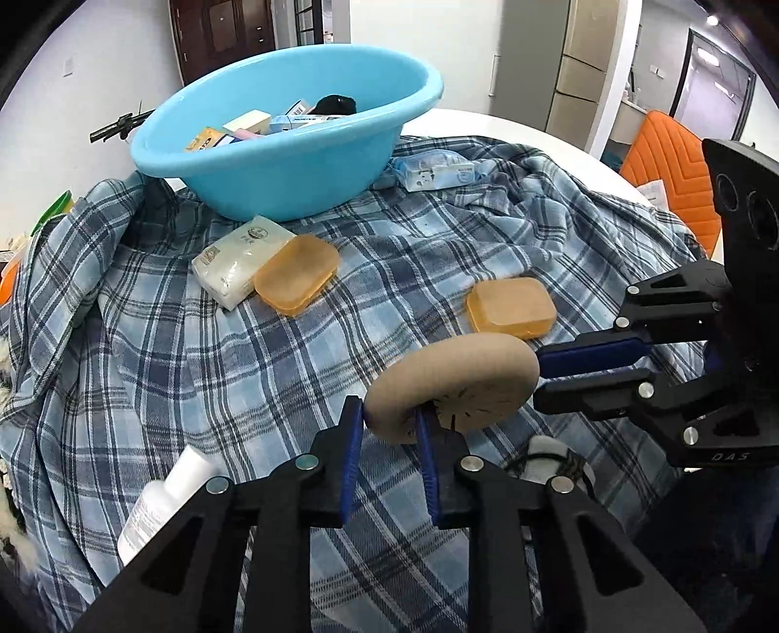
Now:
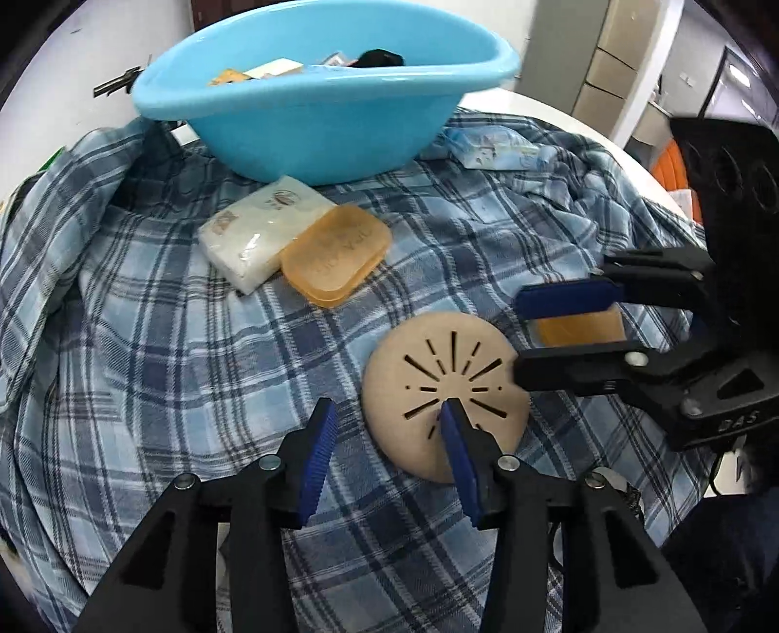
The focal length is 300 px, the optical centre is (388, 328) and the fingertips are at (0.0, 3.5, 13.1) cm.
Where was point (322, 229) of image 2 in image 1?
[285, 256]
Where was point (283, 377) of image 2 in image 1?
[256, 370]
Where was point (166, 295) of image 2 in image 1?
[168, 314]
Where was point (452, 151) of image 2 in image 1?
[398, 178]
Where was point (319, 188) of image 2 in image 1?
[285, 223]
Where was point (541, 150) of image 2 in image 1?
[479, 165]
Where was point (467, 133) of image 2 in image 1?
[407, 160]
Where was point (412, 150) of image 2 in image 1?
[362, 183]
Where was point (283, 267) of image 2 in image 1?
[256, 287]
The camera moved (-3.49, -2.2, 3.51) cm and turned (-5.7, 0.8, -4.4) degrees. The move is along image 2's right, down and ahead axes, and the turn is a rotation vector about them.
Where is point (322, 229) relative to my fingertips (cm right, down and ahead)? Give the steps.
In image 1: (285, 256)
Lens distortion: too large to triangulate
Estimated depth ≈ 15.9 cm
Right of the camera ≈ -3.7 cm
Down from the camera ≈ -5.6 cm
Offset = (right, down, depth) - fingertips = (-3.7, -5.6, 15.9) - (0.0, 3.5, 13.1) = (-3.7, -9.1, 2.8) cm
Would closing now pinch that exact spot? no
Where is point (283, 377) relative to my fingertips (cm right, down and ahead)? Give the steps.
In image 1: (256, 370)
Lens distortion: small
With the camera's turn undone = (256, 370) rotated by (5.7, -0.8, 4.4) degrees = (250, 330)
Shift in y = 330 - 377 = -47 px
Pixels from centre = 330 - 328 = 2 px
Depth = (focal length · move down - pixels from centre · move ahead) / shift = (300 · (-2.2) - 2 · 3.51) / (-47) = (-660 - 7.02) / (-47) = -667.02 / (-47) = 14.2 cm
Right of the camera ≈ -5.3 cm
Down from the camera ≈ 2.4 cm
Offset = (right, down, depth) - fingertips = (-5.3, 2.4, 14.2) - (0.0, 3.5, 13.1) = (-5.3, -1.1, 1.1) cm
Would closing now pinch that exact spot? no
